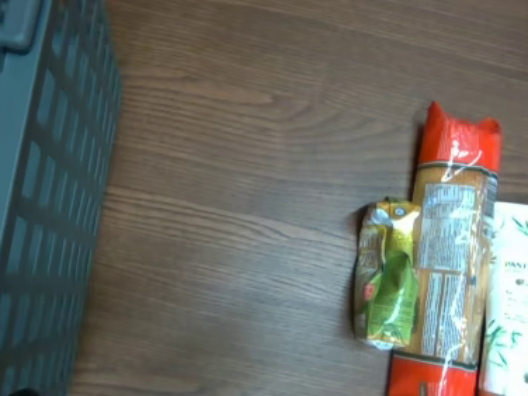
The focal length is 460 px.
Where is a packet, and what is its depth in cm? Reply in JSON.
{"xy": [384, 271], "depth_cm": 39.7}
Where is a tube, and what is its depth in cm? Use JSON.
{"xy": [527, 231], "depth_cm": 43.9}
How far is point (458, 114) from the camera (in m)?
0.471
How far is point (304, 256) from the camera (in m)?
0.441
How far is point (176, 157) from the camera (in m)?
0.437
